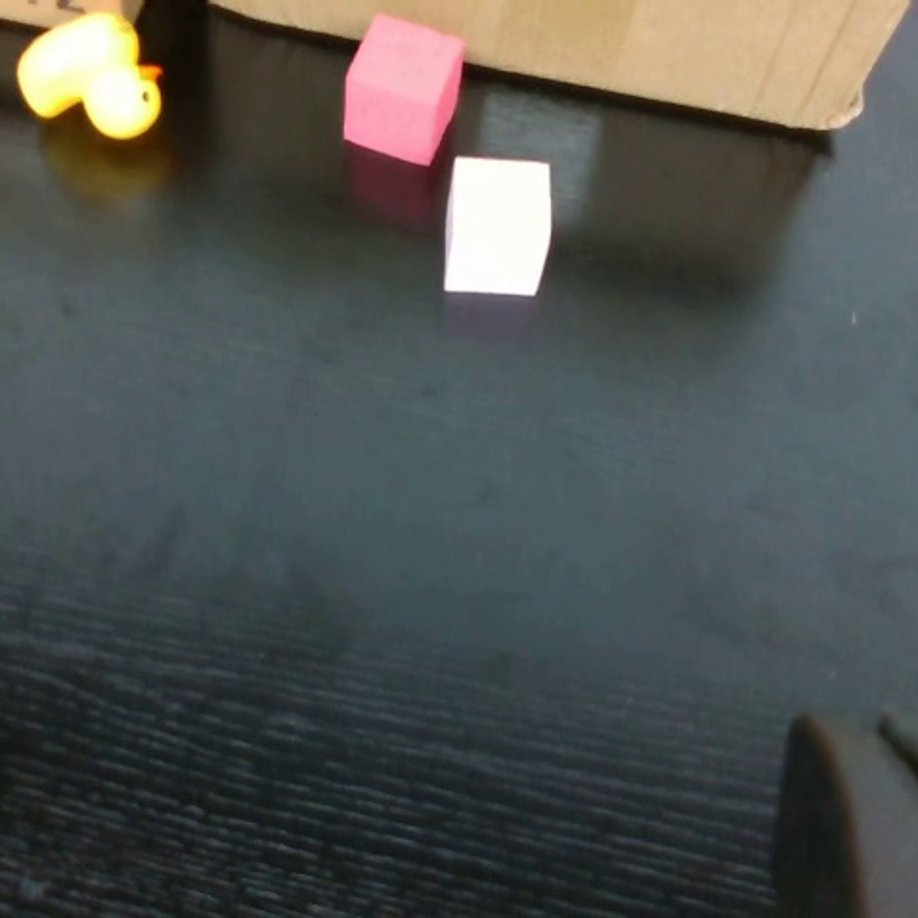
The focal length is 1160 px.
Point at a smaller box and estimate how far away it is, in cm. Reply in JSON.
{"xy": [500, 205], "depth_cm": 43.7}
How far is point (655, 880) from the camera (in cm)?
36.0
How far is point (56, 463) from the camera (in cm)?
40.9
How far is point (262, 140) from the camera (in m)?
0.489
